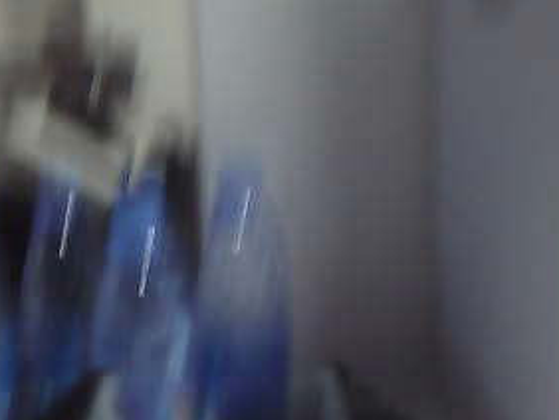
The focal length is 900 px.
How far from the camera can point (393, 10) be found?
0.685m

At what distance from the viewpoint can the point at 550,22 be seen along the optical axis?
0.463m

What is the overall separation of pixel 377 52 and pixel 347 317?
0.219 metres

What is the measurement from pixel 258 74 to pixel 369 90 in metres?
0.087

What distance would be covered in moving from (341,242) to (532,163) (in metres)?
0.259

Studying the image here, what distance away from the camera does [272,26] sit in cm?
68.1

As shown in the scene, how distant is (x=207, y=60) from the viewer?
685 mm

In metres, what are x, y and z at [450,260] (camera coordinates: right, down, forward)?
(0.122, 0.036, 0.656)

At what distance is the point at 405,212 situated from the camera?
0.731 m

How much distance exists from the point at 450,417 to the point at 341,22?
0.306 m

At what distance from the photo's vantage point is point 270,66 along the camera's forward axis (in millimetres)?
689

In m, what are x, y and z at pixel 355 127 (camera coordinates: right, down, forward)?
(0.060, -0.065, 0.709)

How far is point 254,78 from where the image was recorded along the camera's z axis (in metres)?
0.691

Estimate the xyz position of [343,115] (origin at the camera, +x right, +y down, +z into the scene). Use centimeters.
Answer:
(5.0, -7.4, 70.5)

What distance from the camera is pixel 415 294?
750 mm

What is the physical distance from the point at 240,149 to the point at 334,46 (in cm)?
10.8

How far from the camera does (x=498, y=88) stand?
0.541 m
